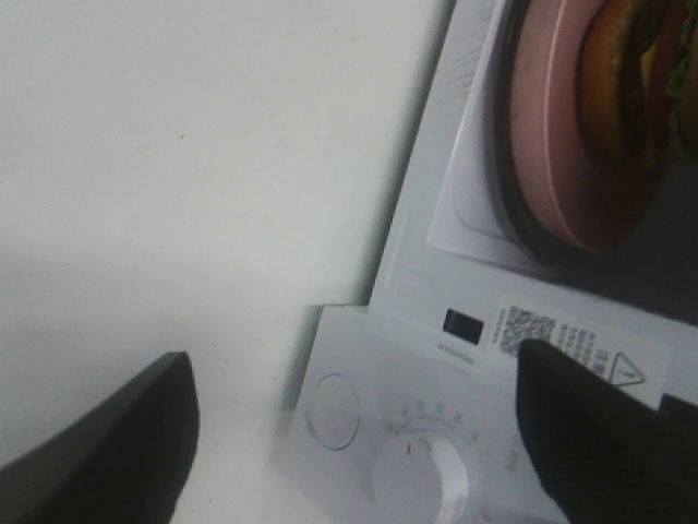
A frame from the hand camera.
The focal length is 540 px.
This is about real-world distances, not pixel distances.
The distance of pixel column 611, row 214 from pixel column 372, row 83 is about 18.3 cm.
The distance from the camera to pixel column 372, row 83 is 30.1 cm.
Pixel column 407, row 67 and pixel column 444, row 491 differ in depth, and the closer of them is pixel column 444, row 491.
